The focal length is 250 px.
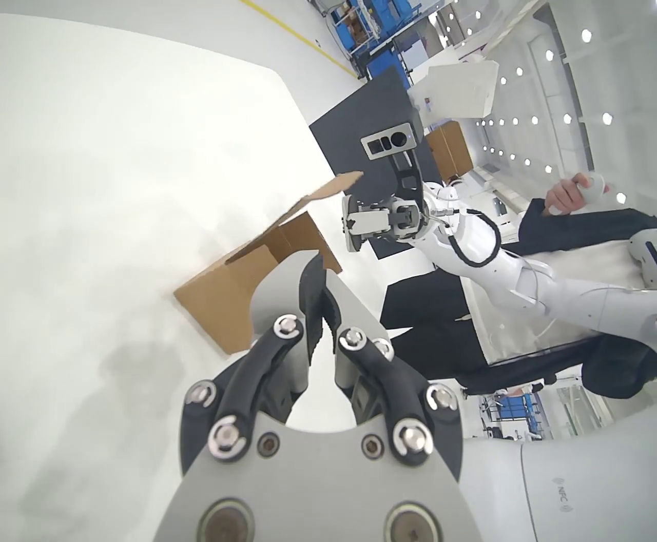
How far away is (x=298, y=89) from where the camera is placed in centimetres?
246.9

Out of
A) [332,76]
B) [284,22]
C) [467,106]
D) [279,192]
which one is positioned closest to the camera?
[279,192]

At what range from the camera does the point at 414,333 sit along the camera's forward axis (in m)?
0.74

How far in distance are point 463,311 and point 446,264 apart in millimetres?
343

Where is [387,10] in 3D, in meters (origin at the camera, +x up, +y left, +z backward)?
(5.954, -1.510, -5.069)

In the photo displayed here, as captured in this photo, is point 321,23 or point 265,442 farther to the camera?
point 321,23

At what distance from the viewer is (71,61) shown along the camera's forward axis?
194mm

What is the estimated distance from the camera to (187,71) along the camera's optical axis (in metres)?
0.31

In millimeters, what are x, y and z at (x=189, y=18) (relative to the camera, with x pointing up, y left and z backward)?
(1555, 800, -1351)

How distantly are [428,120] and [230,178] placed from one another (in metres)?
1.08

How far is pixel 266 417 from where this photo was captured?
0.06m

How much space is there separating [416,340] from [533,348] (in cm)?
28.5

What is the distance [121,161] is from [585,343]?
2.847 feet

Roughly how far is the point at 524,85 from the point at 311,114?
555.2 centimetres

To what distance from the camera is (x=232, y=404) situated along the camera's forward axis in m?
0.06

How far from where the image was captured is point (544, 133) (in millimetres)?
4692

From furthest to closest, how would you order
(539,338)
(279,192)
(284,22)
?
(284,22), (539,338), (279,192)

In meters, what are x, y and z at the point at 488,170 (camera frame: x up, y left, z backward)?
(2.608, -4.204, -5.930)

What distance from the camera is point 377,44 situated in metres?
5.48

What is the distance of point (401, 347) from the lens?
74.6 cm

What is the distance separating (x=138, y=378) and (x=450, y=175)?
1.26m

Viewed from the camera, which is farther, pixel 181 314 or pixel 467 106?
pixel 467 106

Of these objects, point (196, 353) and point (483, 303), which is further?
point (483, 303)
